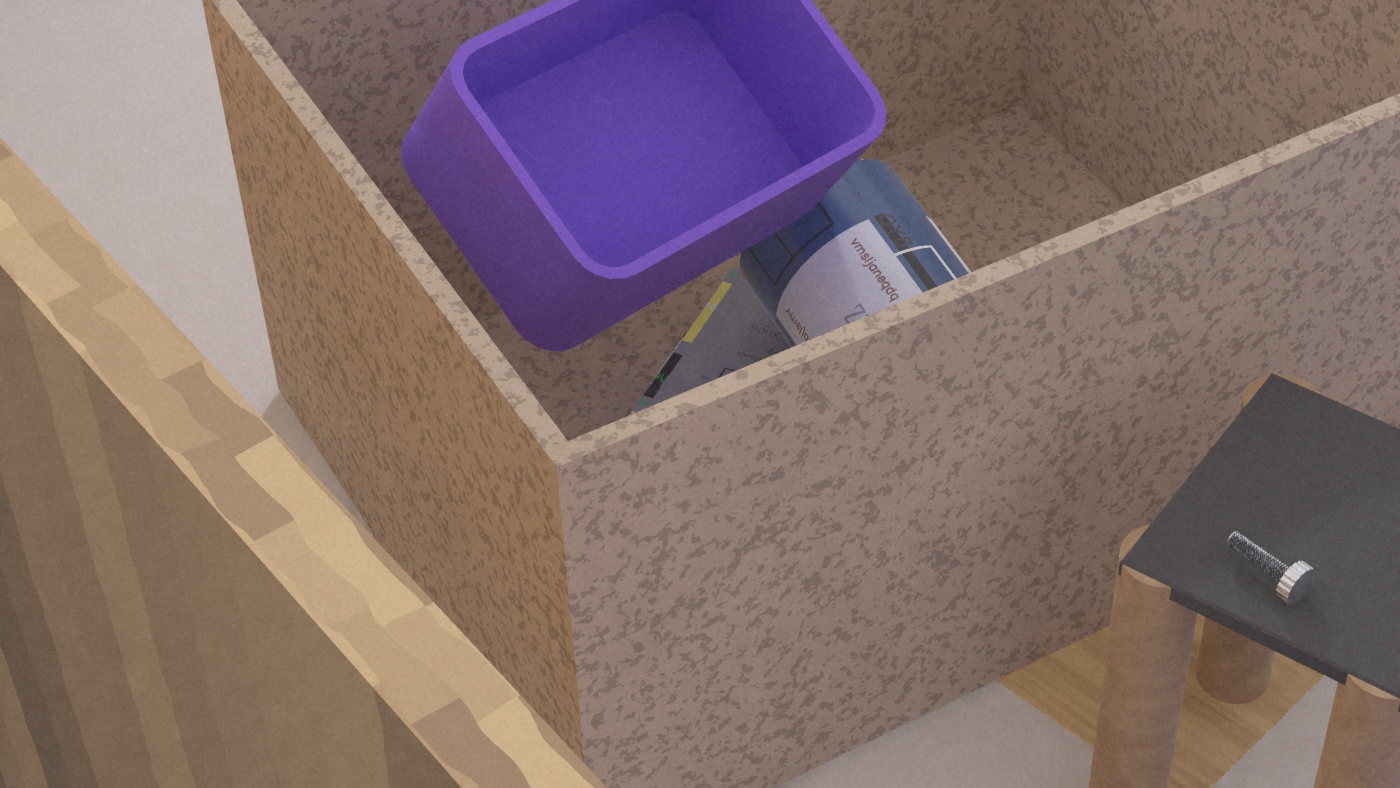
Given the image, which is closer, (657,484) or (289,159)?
(657,484)

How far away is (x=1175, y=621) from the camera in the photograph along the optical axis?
874 millimetres

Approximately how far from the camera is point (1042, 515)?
973mm

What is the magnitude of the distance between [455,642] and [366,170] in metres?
0.634

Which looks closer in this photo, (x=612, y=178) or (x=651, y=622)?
(x=651, y=622)

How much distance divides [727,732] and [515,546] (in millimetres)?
119

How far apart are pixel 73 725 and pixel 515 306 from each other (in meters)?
0.286

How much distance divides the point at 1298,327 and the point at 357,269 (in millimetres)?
353

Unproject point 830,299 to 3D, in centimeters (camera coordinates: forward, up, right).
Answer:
(104.4, 3.8, 5.2)

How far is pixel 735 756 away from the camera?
968 mm

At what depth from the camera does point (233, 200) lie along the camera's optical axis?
1.252m

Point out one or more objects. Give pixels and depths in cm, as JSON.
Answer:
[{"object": "bolt", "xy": [1286, 576], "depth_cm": 84.5}]

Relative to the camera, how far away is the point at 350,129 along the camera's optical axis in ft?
3.525

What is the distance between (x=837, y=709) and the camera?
98.4 cm

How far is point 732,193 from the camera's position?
1.042 metres

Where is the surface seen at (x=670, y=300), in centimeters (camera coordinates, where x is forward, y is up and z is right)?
(118.7, 4.3, -1.3)

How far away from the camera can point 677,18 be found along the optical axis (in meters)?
1.066

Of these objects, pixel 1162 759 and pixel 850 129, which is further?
pixel 850 129
